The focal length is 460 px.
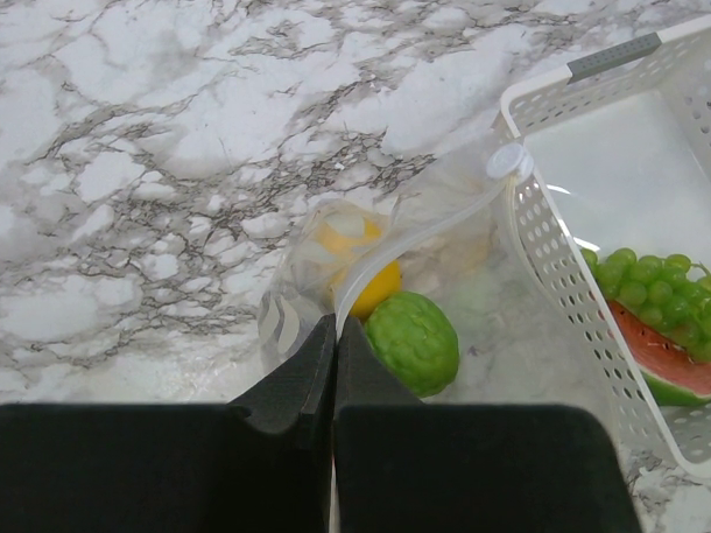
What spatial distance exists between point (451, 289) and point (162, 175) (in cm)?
27.0

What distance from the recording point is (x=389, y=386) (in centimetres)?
8.7

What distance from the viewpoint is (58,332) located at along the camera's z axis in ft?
1.22

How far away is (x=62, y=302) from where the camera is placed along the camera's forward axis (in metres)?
0.38

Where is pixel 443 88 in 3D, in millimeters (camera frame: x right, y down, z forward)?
(82, -167, 427)

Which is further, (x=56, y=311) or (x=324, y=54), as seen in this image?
(x=324, y=54)

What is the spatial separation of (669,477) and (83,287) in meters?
0.51

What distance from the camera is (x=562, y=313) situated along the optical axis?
0.37m

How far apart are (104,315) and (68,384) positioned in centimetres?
6.0

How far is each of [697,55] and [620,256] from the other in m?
0.19

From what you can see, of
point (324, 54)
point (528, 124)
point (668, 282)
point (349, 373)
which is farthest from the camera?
point (324, 54)

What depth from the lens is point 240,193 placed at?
400mm

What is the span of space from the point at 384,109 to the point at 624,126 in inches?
8.89

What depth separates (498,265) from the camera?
39.4 cm

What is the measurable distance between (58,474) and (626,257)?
412 millimetres

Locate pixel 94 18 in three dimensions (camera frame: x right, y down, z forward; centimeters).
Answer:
(-24.6, -23.4, 43.0)

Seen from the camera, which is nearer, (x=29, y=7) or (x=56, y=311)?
(x=56, y=311)

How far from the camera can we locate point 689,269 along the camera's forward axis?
0.39 m

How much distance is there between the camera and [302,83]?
42.3 cm

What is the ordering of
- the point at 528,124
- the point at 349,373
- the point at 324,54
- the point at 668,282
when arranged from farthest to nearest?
the point at 324,54, the point at 528,124, the point at 668,282, the point at 349,373

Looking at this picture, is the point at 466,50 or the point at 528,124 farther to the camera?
the point at 466,50

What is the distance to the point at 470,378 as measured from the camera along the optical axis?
0.38 meters

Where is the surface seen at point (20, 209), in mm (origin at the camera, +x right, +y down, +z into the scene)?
(-287, -49, 391)
